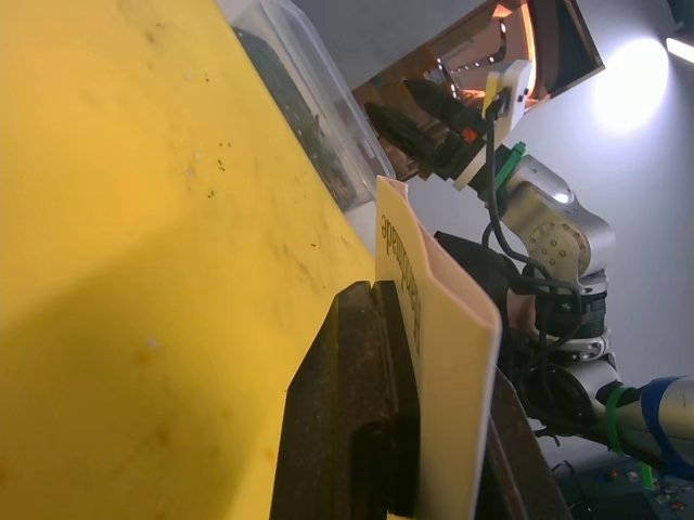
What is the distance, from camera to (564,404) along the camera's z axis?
395mm

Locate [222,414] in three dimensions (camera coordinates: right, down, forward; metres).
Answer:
(-0.044, 0.053, 0.149)

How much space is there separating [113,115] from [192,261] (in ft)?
0.222

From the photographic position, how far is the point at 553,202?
15.07 inches

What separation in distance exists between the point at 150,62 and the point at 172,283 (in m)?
0.130

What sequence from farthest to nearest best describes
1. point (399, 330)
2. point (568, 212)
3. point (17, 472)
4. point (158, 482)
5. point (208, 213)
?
point (568, 212), point (208, 213), point (158, 482), point (17, 472), point (399, 330)

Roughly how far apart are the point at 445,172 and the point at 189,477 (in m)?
0.355

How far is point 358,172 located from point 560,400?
0.921 ft

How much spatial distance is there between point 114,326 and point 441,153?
1.146 feet

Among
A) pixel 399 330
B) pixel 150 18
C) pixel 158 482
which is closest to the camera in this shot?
pixel 399 330

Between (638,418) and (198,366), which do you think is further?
(638,418)

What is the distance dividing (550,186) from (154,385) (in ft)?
1.207

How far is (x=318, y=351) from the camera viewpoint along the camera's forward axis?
0.230 feet

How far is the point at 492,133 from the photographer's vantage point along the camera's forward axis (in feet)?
1.233

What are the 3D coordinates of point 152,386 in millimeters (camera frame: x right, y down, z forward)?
(-59, 38, 129)

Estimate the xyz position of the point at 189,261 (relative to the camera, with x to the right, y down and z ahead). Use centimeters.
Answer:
(-6.4, 0.0, 17.3)

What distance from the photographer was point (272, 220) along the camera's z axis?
0.848ft

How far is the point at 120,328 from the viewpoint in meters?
0.129

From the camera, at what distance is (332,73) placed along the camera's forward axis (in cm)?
45.6

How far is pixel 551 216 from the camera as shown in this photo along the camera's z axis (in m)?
0.375

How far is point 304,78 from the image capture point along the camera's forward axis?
371 mm

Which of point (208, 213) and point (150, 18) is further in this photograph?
point (150, 18)
